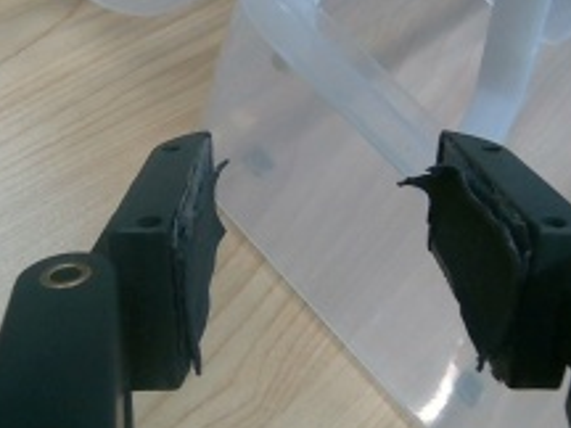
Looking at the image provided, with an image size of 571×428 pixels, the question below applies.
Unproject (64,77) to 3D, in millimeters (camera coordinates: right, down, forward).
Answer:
(-88, -54, 225)

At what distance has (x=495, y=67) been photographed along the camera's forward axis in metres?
0.122

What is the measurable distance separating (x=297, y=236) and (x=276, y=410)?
66 mm

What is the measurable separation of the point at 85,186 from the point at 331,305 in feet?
0.332

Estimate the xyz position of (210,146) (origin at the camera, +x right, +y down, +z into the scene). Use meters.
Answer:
(-0.014, -0.013, 0.109)

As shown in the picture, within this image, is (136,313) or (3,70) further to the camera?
(3,70)

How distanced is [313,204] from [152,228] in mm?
161

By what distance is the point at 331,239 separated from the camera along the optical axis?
232mm

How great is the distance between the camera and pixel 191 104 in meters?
0.239

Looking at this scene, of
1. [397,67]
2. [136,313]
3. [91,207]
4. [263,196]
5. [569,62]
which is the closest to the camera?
[136,313]

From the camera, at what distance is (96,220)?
0.204 metres

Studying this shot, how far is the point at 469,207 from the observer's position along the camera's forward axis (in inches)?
3.76

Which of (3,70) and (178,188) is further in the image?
(3,70)

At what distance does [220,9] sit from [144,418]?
7.26 inches

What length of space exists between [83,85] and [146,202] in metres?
0.160

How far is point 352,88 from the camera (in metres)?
0.134

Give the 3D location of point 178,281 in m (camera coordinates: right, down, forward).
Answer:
(-0.015, 0.009, 0.081)

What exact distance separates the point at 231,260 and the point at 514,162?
5.27 inches

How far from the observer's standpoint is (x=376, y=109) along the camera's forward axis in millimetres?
133

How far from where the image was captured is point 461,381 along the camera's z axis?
0.222 meters

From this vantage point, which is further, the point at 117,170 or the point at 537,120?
the point at 537,120

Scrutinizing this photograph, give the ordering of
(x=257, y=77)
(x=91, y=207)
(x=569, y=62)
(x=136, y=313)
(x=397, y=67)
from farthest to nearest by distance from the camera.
(x=569, y=62), (x=397, y=67), (x=91, y=207), (x=257, y=77), (x=136, y=313)

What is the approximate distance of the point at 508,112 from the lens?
5.03 inches
